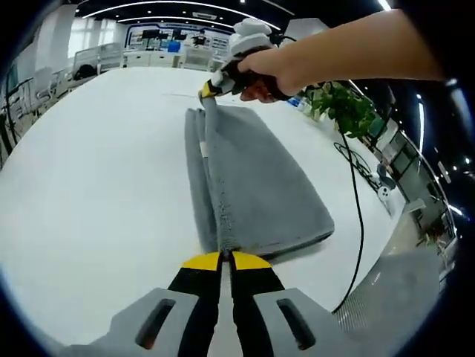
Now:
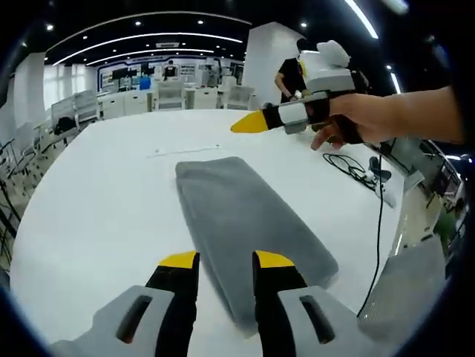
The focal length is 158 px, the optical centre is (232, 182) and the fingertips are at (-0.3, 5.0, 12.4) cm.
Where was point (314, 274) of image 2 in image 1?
[308, 225]
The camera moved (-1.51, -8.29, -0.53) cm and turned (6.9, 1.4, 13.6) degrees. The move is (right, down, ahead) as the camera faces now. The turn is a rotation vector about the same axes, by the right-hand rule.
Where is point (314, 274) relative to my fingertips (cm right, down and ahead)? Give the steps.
Same point in image 1: (308, 225)
Lens distortion: too large to triangulate
Depth by eye: about 18.2 cm
Right of the camera: about 12.2 cm
Down from the camera: about 13.6 cm
Offset = (right, down, depth) - fingertips = (12.2, 13.6, 18.2) - (-0.3, 5.0, 12.4) = (12.5, 8.6, 5.8) cm
Between the fingers? no
